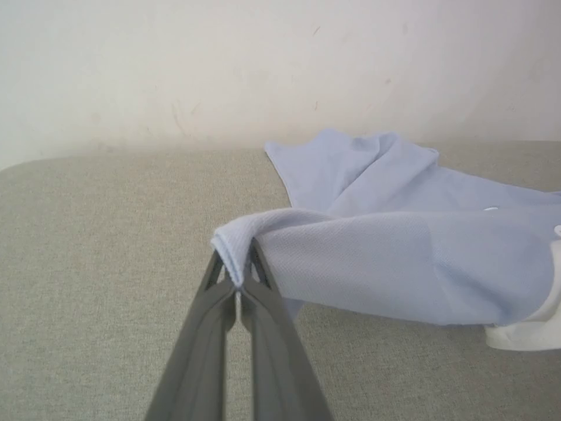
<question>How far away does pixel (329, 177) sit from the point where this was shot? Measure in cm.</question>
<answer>39.2 cm</answer>
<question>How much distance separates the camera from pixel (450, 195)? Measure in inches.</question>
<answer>14.9 in</answer>
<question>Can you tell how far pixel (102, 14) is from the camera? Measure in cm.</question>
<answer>37.2 cm</answer>
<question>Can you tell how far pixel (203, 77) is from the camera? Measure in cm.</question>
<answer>47.5 cm</answer>
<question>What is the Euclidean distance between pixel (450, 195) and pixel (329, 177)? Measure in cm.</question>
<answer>14.8 cm</answer>
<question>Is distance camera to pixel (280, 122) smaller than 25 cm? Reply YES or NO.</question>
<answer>NO</answer>
